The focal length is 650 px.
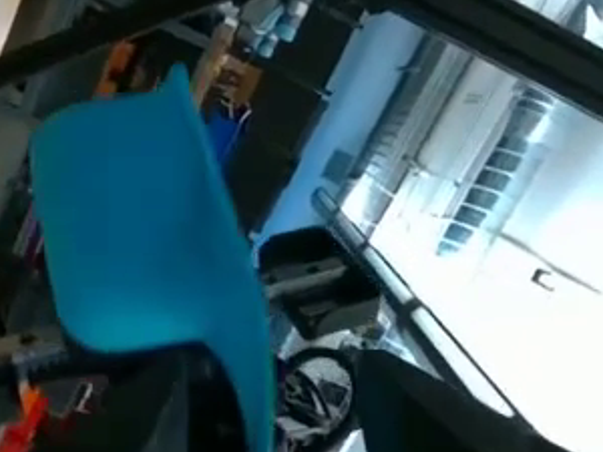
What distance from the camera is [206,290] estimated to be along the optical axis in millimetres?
164

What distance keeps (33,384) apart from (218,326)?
0.343 ft

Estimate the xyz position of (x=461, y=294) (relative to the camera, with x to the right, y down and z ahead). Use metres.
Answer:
(0.880, 0.390, 3.802)

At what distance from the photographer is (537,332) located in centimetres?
333.0

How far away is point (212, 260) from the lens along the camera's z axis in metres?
0.163

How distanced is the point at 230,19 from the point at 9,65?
212.5cm

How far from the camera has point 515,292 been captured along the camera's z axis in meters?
3.574

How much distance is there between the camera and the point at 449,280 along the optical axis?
377.8 cm

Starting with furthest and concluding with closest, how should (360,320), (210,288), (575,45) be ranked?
1. (575,45)
2. (360,320)
3. (210,288)

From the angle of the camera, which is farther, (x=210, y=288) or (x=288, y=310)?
(x=288, y=310)

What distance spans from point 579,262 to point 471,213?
677mm

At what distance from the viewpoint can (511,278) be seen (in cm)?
364.7

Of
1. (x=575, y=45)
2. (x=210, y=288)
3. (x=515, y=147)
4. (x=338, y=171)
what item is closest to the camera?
(x=210, y=288)

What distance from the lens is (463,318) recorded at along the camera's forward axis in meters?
3.685

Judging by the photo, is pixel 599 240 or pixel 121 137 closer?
pixel 121 137

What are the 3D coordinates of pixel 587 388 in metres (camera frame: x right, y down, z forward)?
(1.219, 0.707, 2.956)

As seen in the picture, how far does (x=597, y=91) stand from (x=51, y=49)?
38.7 cm

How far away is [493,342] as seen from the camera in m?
3.506

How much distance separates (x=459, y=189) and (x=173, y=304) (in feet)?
12.687

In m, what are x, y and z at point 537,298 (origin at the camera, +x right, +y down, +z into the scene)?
(1.167, 0.369, 3.442)

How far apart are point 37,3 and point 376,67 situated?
8.498 feet

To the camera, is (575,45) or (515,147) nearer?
(575,45)

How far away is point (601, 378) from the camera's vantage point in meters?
2.918
